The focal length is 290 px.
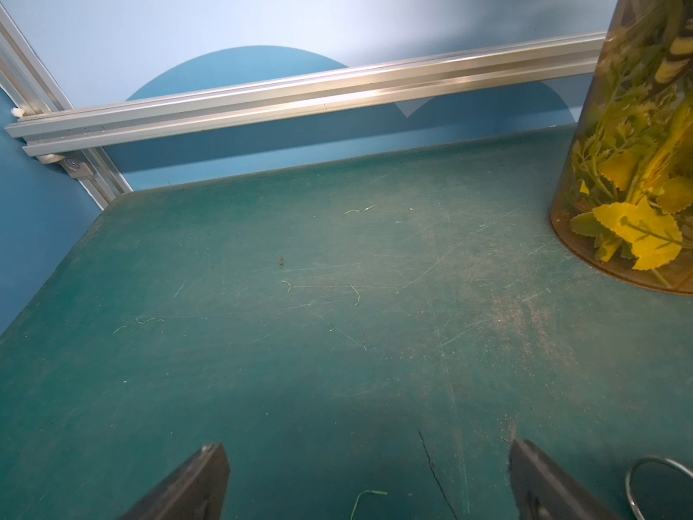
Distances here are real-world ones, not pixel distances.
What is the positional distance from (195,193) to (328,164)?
0.166 metres

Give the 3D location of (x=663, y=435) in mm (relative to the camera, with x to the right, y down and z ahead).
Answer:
(164, 84, 131)

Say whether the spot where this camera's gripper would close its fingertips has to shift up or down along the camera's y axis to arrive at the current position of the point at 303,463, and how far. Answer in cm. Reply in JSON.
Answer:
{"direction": "down", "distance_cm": 4.7}

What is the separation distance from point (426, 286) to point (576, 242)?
122 mm

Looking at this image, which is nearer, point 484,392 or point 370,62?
point 484,392

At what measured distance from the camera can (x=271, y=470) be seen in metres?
0.154

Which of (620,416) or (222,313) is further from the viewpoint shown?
(222,313)

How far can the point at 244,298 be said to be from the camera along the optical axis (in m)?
0.246

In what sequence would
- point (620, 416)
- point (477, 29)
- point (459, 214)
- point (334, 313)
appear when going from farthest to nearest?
1. point (477, 29)
2. point (459, 214)
3. point (334, 313)
4. point (620, 416)

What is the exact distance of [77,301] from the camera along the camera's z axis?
0.906 ft

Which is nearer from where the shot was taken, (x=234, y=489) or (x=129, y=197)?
(x=234, y=489)

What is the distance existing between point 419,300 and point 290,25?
0.309 m

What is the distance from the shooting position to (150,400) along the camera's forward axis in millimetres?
197

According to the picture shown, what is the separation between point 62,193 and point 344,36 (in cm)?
36.8

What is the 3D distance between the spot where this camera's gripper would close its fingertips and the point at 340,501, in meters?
0.075

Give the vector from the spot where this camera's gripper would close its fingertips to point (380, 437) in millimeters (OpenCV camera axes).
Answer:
(12, 35, 65)

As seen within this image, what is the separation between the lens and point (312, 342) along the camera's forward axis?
0.676 ft

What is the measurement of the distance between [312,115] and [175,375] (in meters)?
0.305

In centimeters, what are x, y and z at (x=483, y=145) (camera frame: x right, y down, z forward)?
(17.0, -13.0, 35.6)

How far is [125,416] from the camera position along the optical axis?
0.192 meters

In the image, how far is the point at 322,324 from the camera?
0.215 metres

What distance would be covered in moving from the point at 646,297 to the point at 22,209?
0.573 metres

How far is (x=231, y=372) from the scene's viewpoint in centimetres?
20.0

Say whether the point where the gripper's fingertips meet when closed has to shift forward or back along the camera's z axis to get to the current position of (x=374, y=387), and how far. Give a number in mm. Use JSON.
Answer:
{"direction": "forward", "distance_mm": 84}

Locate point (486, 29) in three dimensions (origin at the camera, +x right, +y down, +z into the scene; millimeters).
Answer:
(157, -237, 331)

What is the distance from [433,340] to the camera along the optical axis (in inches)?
7.46

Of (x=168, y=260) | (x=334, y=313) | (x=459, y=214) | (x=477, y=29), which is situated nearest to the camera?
(x=334, y=313)
